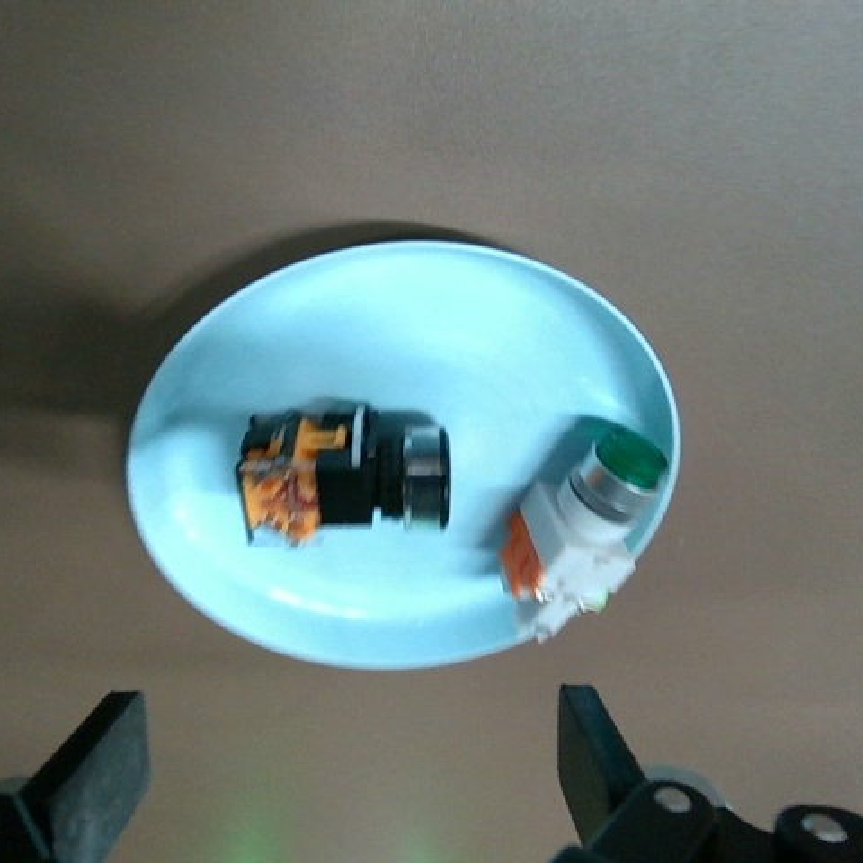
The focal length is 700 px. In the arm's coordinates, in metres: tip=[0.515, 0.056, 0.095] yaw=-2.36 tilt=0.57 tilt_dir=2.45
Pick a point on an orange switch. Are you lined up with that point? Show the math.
Orange switch: pixel (340, 475)
Spot straight below the gripper: (353, 500)
Offset right in the image: about -0.004 m
Offset up in the image: about 0.011 m
Image right, in the arm's axes = (cos(yaw), sin(yaw)) = (cos(-2.36), sin(-2.36)) = (-0.710, -0.704)
Image up, in the arm's axes = (-sin(yaw), cos(yaw)) = (0.704, -0.710)
Move = offset right * image right + offset up * image up = -0.004 * (-0.710, -0.704) + 0.011 * (0.704, -0.710) = (0.011, -0.005) m
Target = tip + move = (0.515, 0.056) + (0.011, -0.005) = (0.526, 0.051) m
Length of the move = sqrt(0.011^2 + (-0.005)^2) = 0.012 m
Lined up (within 0.02 m)? 0.012 < 0.02, so yes
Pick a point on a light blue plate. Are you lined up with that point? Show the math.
Light blue plate: pixel (191, 538)
Spot straight below the gripper: (353, 500)
Offset right in the image: about -0.061 m
Offset up in the image: about -0.033 m
Image right, in the arm's axes = (cos(yaw), sin(yaw)) = (cos(-2.36), sin(-2.36)) = (-0.710, -0.704)
Image up, in the arm's axes = (-sin(yaw), cos(yaw)) = (0.704, -0.710)
Move = offset right * image right + offset up * image up = -0.061 * (-0.710, -0.704) + (-0.033) * (0.704, -0.710) = (0.020, 0.066) m
Target = tip + move = (0.515, 0.056) + (0.020, 0.066) = (0.535, 0.122) m
Length of the move = sqrt(0.020^2 + 0.066^2) = 0.069 m
Lined up (within 0.02 m)? 0.069 >= 0.02, so no
